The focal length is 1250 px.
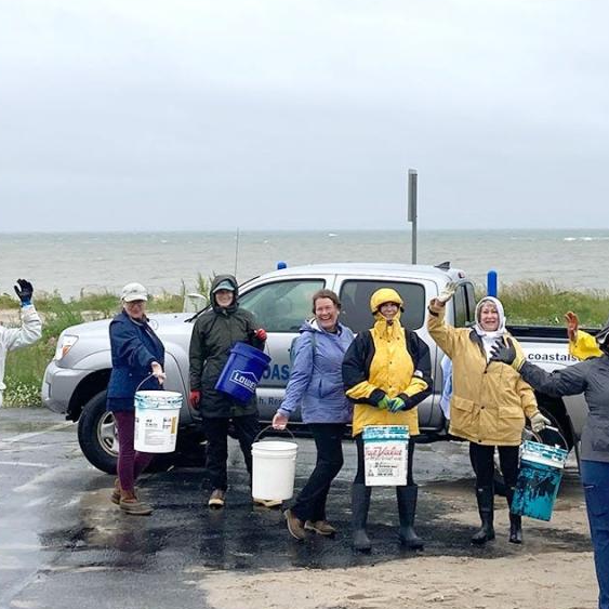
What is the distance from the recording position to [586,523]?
32.1 ft

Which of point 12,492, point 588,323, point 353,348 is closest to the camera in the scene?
point 353,348

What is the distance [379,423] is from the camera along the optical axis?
877 centimetres

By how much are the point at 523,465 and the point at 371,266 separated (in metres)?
3.30

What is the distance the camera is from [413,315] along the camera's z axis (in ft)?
36.4

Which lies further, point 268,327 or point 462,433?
point 268,327

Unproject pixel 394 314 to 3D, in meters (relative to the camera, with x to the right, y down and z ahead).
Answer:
(0.63, 0.07, 8.78)

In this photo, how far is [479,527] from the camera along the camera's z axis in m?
9.56

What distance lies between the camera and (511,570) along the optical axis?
820 centimetres

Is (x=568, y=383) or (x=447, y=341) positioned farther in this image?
(x=447, y=341)

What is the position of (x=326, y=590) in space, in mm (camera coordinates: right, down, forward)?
(134, 1763, 7714)

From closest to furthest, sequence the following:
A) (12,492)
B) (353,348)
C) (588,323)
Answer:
(353,348) → (12,492) → (588,323)

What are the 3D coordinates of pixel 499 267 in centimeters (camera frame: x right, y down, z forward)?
(1208, -228, 7710)

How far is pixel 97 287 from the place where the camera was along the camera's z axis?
56.5m

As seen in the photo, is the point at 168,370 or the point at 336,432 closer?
the point at 336,432

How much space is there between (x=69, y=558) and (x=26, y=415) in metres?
7.28

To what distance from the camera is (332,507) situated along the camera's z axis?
10393 mm

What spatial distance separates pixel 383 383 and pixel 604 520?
7.26 ft

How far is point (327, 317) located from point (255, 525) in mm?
1745

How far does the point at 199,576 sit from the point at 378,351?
197 cm

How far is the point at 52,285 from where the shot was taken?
62278mm

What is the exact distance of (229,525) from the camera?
31.5ft

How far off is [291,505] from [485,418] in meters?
1.59
